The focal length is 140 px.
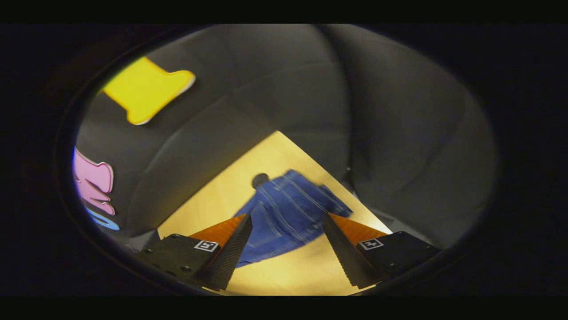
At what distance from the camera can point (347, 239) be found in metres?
0.084

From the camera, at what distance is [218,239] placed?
8.3 cm

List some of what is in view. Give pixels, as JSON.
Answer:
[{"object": "jeans", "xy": [288, 207]}]

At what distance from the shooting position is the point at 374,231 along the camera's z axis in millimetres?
85

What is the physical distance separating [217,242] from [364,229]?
126 mm

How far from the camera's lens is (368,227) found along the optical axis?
0.315 feet

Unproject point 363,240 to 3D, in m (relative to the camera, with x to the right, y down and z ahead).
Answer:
(0.061, 0.061, 0.075)

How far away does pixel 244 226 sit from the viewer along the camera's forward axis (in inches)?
4.70

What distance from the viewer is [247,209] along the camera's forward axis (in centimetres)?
30.1

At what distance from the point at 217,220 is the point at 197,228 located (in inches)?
5.06

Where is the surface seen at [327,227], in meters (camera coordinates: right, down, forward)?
(0.048, 0.072, 0.132)

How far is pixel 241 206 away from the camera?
1.034 feet
